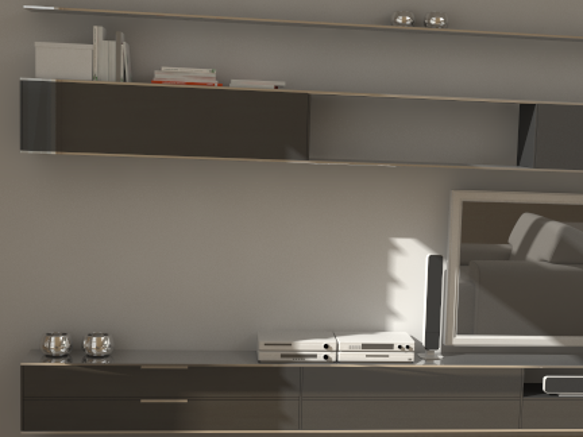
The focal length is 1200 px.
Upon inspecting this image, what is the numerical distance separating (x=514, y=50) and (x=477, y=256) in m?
0.98

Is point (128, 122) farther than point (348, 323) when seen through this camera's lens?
No

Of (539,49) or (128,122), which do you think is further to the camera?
(539,49)

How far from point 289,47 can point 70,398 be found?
71.7 inches

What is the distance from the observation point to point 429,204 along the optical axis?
5579 millimetres

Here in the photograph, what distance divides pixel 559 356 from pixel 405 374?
0.80 meters

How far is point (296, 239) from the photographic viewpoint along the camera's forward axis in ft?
18.2

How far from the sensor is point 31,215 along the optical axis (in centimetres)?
548

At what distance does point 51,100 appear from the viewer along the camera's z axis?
16.9 feet

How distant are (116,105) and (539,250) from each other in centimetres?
202

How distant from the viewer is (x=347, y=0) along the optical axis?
5472 mm

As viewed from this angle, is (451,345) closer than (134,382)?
No

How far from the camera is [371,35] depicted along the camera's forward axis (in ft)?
18.0

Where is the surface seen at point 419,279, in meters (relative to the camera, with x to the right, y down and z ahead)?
(0.60, 0.29, 5.61)

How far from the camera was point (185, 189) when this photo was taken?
217 inches

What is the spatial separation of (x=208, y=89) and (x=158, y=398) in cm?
135

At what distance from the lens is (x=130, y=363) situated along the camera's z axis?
5258mm

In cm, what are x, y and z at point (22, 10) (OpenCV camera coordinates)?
(-115, -90, 540)

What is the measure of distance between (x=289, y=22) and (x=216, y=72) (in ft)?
1.41

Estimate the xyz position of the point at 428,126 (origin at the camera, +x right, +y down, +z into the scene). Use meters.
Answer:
(0.64, -0.43, 5.55)

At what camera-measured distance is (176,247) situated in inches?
218
